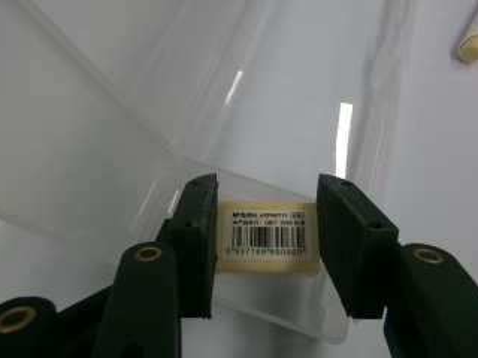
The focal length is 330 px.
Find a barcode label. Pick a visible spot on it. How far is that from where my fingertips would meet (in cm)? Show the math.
Where the fingertips would meet: pixel (266, 200), depth ≈ 11.4 cm
Barcode label: pixel (266, 230), depth ≈ 8.8 cm
Ahead = object depth - fingertip depth = 8.8 - 11.4 = -2.6 cm
Right of the fingertips ≈ -0.2 cm
Down from the fingertips ≈ 0.7 cm
Distance = √(ahead² + right² + down²) = √((-2.6)² + (-0.2)² + 0.7²) = 2.7 cm
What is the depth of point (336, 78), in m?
0.158
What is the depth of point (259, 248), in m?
0.087
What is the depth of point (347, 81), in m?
0.158
